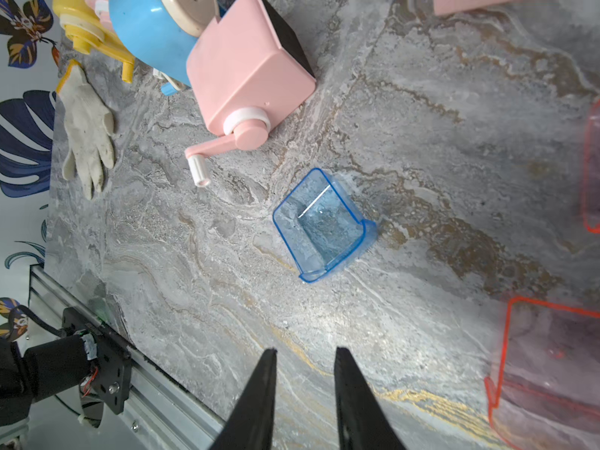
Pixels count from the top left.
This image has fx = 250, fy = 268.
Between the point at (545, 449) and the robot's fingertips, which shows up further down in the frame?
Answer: the point at (545, 449)
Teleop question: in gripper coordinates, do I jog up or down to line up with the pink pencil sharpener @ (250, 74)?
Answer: up
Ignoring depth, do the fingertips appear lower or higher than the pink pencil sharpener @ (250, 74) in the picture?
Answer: lower
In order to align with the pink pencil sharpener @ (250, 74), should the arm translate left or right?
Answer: left
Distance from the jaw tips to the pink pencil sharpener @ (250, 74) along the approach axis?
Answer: 119 millimetres
